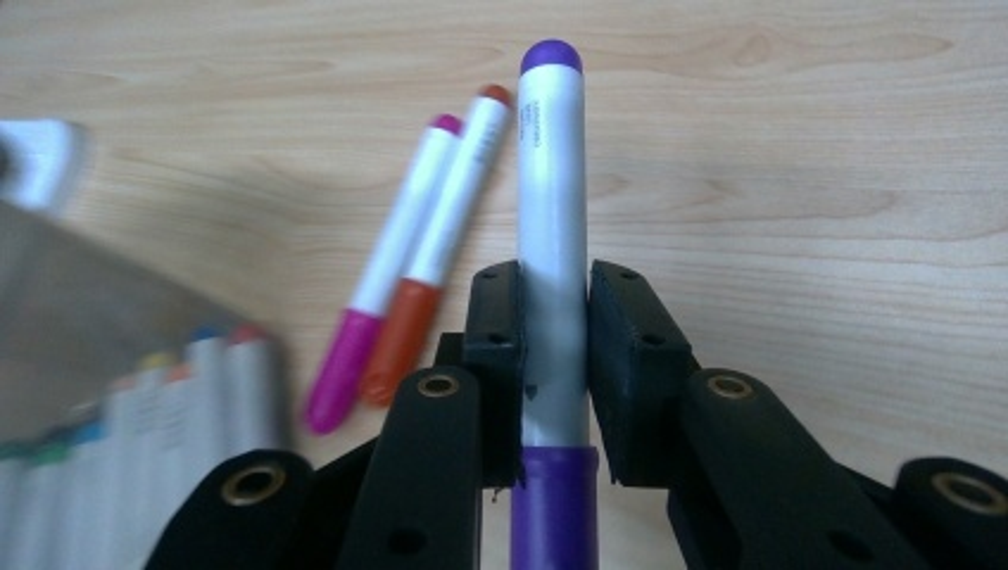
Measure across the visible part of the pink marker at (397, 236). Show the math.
Physical size ≈ 13.4 cm
Endpoints: (317, 433), (447, 114)
Size in the image = √((447 - 317)² + (433 - 114)²) = 344 px
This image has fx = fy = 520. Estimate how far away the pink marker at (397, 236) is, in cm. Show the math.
Distance from the camera = focal length · physical size / size in the image = 520 · 13.4 / 344 = 20.3 cm
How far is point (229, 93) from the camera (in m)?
0.292
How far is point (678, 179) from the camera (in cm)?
18.4
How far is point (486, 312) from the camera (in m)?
0.086
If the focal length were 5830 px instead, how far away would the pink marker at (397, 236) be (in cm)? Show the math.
Distance from the camera = focal length · physical size / size in the image = 5830 · 13.4 / 344 = 227.1 cm
